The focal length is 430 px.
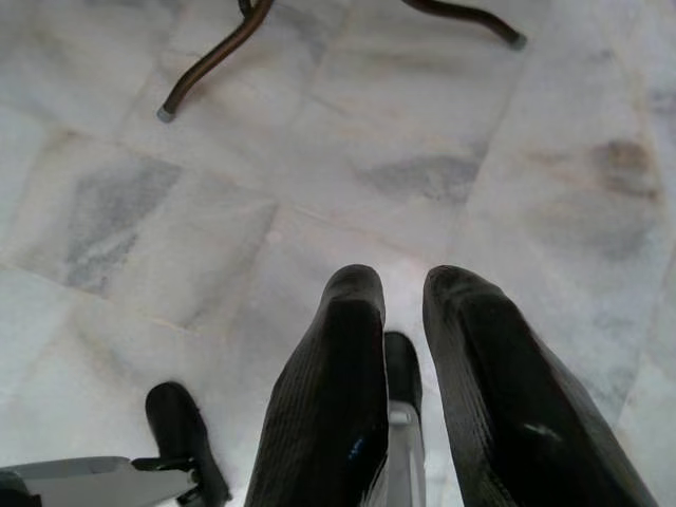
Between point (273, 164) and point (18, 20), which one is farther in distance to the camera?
point (18, 20)

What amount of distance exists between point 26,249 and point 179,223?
26.7cm

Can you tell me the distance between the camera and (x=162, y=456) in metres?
0.599

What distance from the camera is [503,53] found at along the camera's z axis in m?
0.754

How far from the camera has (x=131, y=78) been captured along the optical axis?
81.1 cm

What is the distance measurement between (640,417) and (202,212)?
75.0 cm

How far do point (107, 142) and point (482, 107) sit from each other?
0.671m

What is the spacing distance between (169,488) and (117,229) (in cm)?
41.7

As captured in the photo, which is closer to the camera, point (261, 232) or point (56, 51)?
point (261, 232)

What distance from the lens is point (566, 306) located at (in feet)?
2.158

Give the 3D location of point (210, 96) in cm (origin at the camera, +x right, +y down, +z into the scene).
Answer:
(-22.9, -27.2, 77.2)

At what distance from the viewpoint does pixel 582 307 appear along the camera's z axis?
65.7 centimetres

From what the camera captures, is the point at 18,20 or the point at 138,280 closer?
the point at 138,280

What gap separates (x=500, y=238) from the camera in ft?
2.235

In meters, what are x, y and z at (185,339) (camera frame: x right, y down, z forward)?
(-0.240, 0.147, 0.672)

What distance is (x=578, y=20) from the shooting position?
30.05 inches

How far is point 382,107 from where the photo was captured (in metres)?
0.742

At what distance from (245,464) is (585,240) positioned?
0.633 metres

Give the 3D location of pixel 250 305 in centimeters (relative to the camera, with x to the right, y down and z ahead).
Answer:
(-13.7, 9.4, 67.7)

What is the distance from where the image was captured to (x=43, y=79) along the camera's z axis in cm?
83.7

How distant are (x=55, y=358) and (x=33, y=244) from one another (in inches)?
7.89
